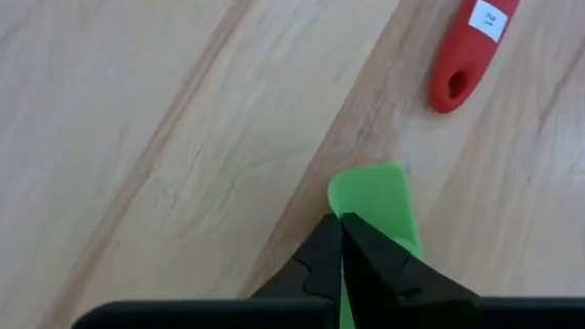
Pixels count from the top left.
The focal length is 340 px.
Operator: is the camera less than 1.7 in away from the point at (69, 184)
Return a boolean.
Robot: False
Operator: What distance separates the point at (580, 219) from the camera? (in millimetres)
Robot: Roughly 121 mm
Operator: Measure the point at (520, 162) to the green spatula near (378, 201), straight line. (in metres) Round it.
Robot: Roughly 0.06 m
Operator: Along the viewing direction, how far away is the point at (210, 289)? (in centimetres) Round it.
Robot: Roughly 10 cm
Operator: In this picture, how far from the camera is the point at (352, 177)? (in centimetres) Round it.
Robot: Roughly 11 cm
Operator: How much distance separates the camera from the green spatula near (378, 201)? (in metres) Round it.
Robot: Roughly 0.11 m
